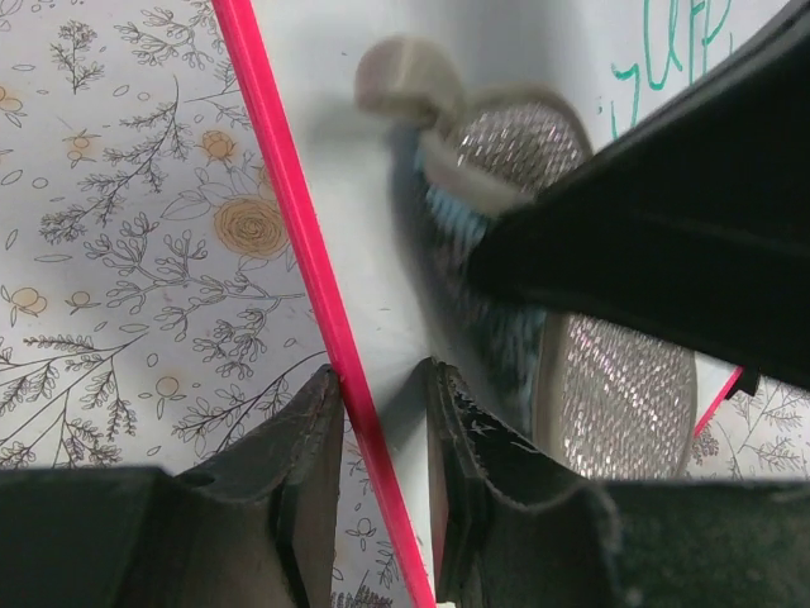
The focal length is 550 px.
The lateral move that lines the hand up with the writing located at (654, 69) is 0.098 m right.
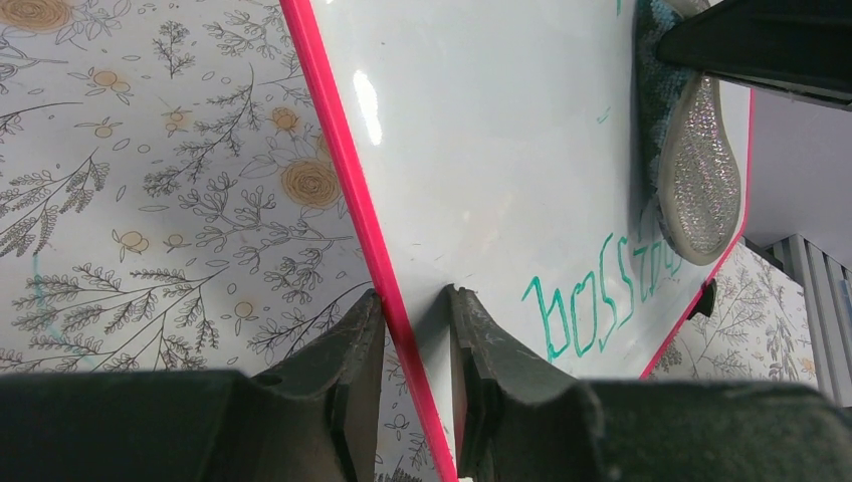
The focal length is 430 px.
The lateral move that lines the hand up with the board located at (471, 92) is 0.016 m right.
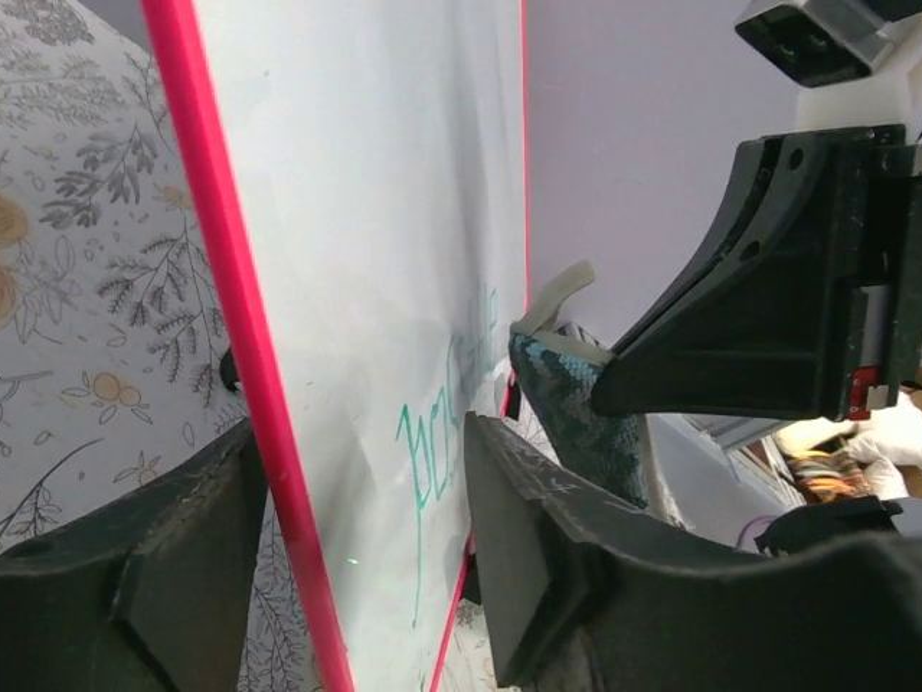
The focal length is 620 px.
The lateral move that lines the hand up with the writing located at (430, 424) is 0.021 m right.
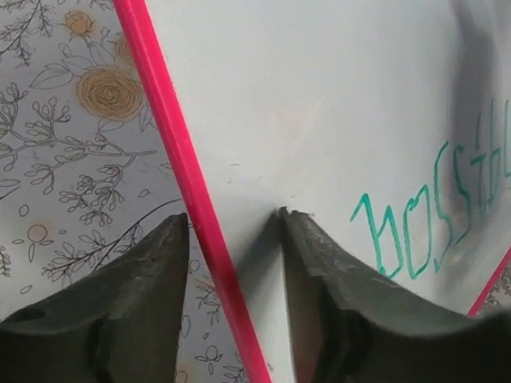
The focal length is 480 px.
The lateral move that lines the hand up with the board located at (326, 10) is 0.029 m right.
